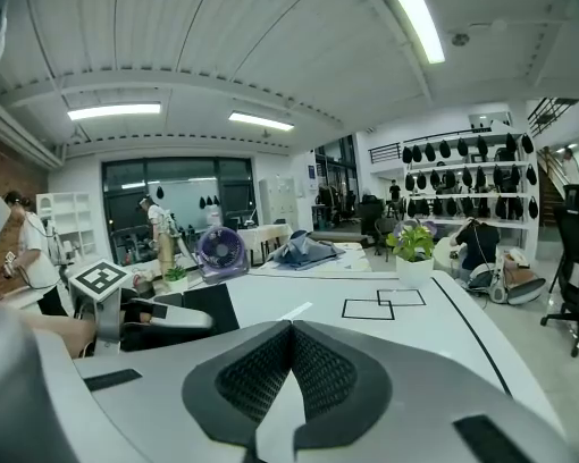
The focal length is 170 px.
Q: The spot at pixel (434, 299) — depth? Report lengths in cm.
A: About 28.2 centimetres
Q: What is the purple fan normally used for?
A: It is used to blow air and keep people cool.
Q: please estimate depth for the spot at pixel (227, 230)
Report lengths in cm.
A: About 56.3 centimetres
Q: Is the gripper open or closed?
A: Closed, with its fingertips together
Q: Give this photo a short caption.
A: Robot gripper over a white table in a workshop
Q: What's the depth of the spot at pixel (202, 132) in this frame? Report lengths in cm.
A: About 324.8 centimetres
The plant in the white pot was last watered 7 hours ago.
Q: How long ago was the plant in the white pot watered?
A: 7 hours ago
